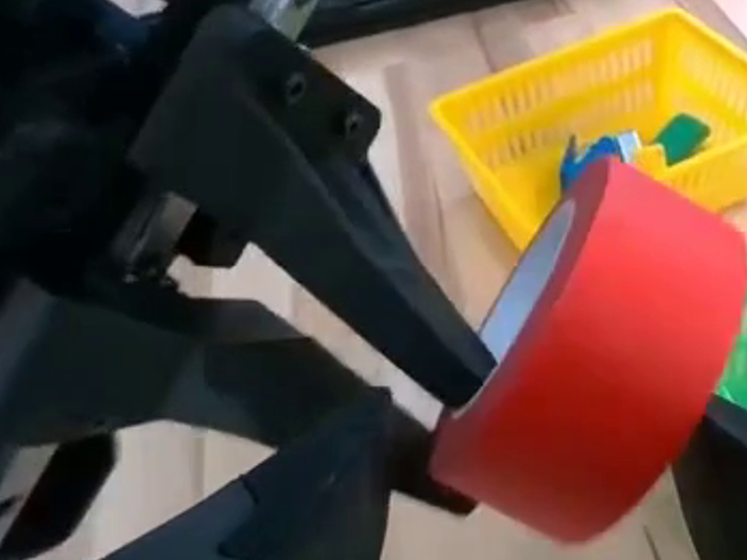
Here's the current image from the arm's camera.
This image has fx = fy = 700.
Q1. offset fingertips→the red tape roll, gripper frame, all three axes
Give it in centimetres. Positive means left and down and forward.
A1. -0.6, -2.0, -1.0

